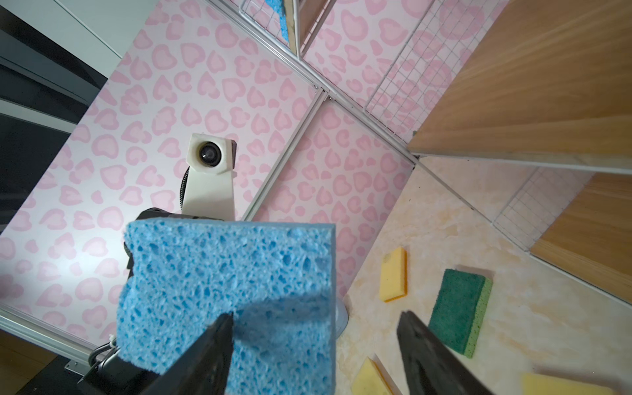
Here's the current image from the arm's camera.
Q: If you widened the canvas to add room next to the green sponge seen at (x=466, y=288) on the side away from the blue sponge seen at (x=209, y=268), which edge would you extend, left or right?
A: right
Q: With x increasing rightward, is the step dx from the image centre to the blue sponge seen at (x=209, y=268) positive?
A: no
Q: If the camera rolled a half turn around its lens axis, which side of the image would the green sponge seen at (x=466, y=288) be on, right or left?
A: left
